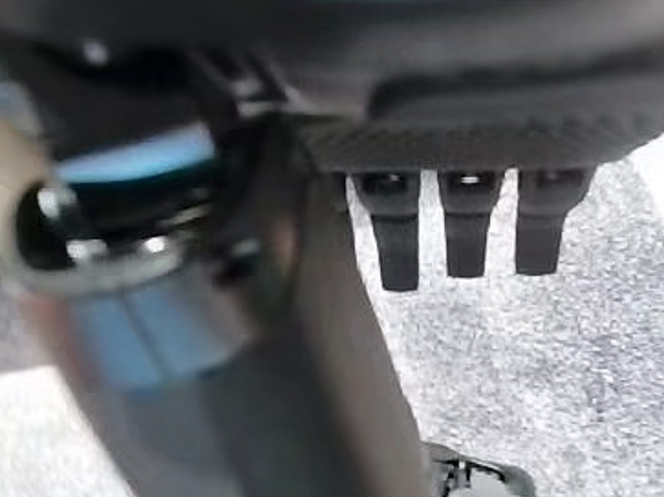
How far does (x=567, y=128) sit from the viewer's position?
0.209ft

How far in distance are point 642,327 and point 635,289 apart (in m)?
0.046

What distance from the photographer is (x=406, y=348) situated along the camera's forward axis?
0.631m

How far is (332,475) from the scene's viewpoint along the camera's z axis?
6.6cm

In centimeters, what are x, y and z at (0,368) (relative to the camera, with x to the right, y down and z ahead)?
(-40.2, 15.2, 73.7)

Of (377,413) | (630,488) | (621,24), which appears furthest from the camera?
(630,488)

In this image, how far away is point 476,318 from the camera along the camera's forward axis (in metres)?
0.625

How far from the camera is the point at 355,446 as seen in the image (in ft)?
0.222

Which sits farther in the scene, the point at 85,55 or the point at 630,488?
the point at 630,488

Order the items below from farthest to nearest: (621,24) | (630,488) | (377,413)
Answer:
(630,488), (377,413), (621,24)

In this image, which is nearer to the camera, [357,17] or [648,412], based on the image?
[357,17]

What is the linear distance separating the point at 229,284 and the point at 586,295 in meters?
0.629

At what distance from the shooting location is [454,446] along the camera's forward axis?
1.901 feet

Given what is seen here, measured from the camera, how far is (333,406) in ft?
0.212

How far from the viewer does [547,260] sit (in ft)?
0.427

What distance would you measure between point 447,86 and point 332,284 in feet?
0.080

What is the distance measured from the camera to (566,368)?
0.580m

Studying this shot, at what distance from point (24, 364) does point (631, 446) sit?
2.370 ft

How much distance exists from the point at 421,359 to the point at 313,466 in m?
0.577

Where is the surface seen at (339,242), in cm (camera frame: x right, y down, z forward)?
(0.1, -0.1, 6.7)

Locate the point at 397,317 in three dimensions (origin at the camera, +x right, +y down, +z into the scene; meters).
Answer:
(0.078, 0.081, 0.649)

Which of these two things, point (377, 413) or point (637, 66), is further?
point (377, 413)
